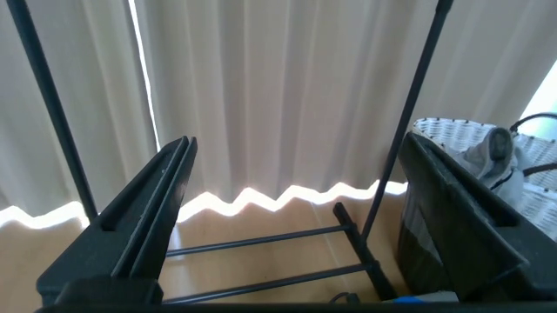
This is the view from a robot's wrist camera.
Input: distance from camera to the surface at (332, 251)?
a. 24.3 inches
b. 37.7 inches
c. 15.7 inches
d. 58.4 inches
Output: b
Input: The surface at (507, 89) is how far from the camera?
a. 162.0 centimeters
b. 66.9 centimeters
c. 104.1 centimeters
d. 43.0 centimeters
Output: c
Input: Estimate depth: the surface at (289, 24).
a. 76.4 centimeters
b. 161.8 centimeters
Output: a
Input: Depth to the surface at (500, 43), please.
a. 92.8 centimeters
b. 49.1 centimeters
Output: a
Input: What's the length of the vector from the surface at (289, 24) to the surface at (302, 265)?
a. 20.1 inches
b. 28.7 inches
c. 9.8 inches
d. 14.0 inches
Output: b
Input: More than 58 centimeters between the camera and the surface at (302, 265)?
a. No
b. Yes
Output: b
